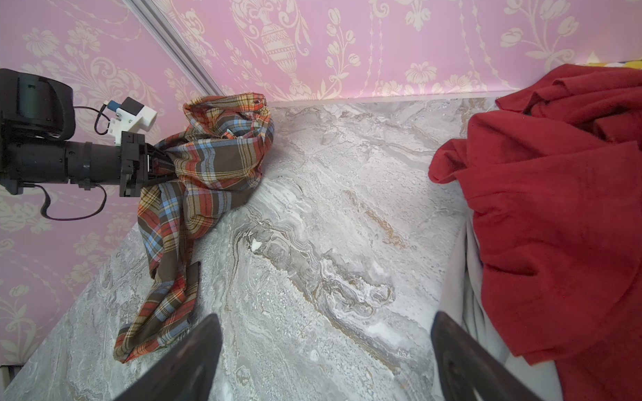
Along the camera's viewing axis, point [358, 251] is 304 mm out.
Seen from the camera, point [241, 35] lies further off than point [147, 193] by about 119 mm.
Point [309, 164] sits 424 mm from the camera.
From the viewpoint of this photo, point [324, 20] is 393 mm away.
